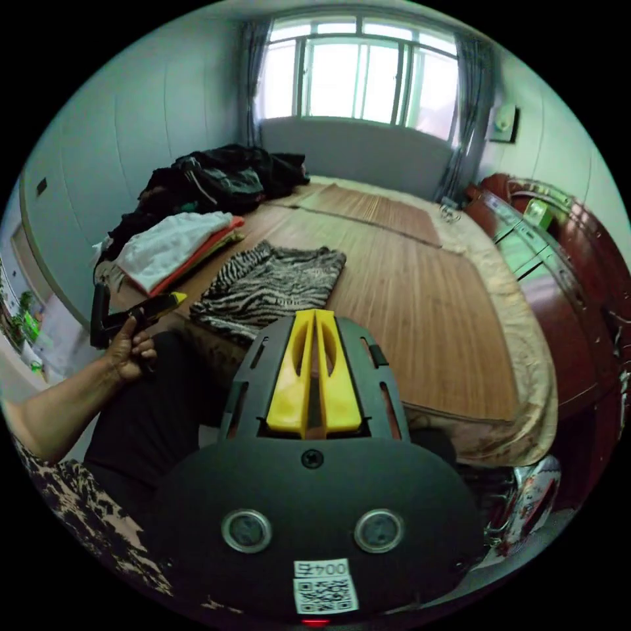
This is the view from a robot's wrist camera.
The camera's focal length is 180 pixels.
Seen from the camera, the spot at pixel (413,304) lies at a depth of 51.4 centimetres.
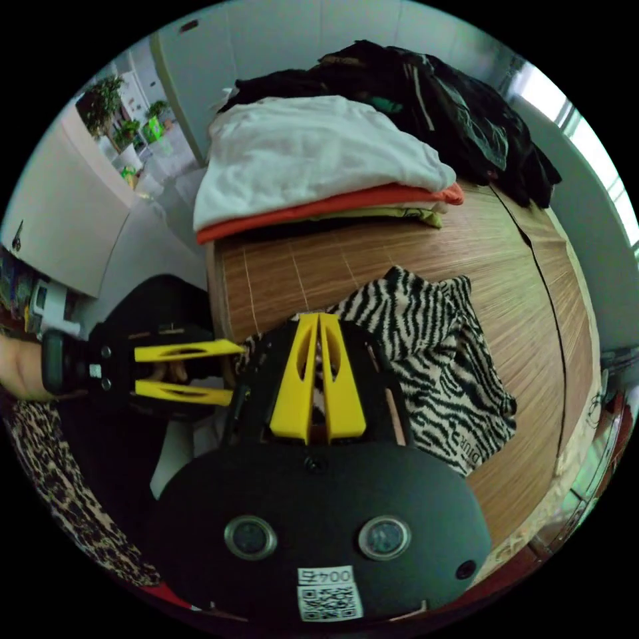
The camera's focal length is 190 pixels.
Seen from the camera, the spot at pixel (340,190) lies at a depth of 22.2 centimetres.
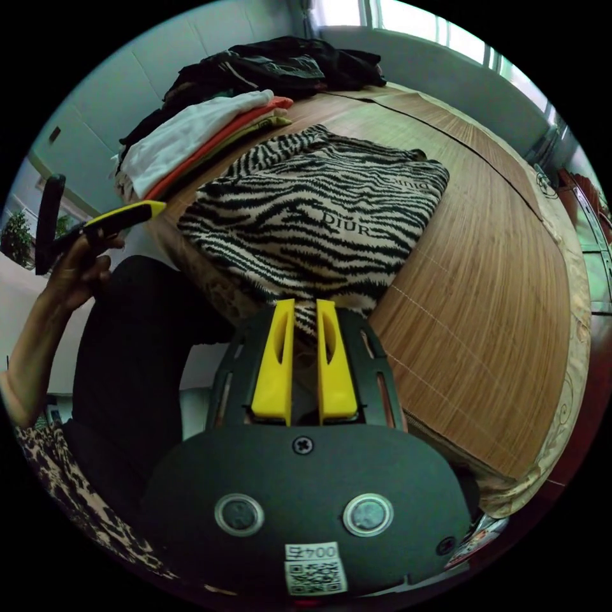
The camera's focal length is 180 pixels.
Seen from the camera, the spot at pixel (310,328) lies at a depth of 17.9 centimetres.
